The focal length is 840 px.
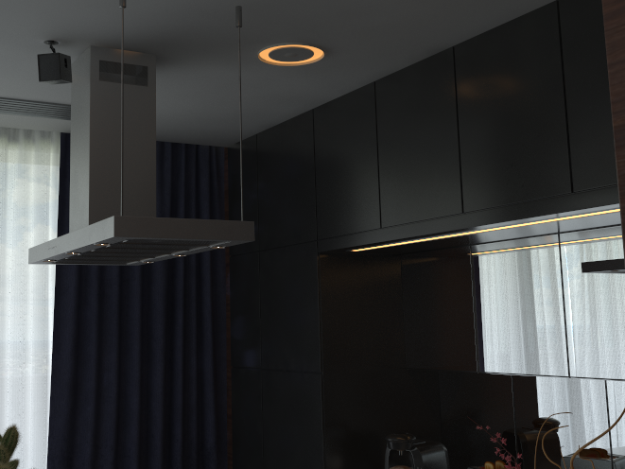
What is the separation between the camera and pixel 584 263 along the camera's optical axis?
10.3 ft

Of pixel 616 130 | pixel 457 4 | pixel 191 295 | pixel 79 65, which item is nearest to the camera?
pixel 616 130

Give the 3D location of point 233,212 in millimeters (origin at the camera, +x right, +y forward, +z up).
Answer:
(-442, 4622, 124)

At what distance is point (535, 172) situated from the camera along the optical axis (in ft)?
8.94

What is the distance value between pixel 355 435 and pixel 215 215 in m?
1.53

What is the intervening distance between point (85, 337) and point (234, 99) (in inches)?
58.6

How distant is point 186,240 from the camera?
8.27 feet

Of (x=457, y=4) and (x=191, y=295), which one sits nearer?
(x=457, y=4)

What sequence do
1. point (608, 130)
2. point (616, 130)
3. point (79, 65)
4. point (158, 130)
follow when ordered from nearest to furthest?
point (616, 130) → point (608, 130) → point (79, 65) → point (158, 130)

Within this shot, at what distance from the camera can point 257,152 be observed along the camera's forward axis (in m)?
4.39

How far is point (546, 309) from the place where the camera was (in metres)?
3.30

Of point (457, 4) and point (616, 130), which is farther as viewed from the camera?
point (457, 4)

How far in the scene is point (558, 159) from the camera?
2.65 metres

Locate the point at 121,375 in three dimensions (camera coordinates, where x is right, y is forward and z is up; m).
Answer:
(-1.00, 4.36, -0.74)

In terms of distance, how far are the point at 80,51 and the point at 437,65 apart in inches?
52.4

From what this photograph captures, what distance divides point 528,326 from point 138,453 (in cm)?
210

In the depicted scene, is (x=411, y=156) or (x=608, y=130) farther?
(x=411, y=156)

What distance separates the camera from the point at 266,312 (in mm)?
4256

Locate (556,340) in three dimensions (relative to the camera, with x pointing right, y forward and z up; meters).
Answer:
(0.93, 3.26, -0.41)

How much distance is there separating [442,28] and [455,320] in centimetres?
140

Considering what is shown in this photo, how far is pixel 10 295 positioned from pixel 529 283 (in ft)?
8.22

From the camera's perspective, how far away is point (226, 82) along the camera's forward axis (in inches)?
136

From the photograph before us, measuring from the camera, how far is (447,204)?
3087mm
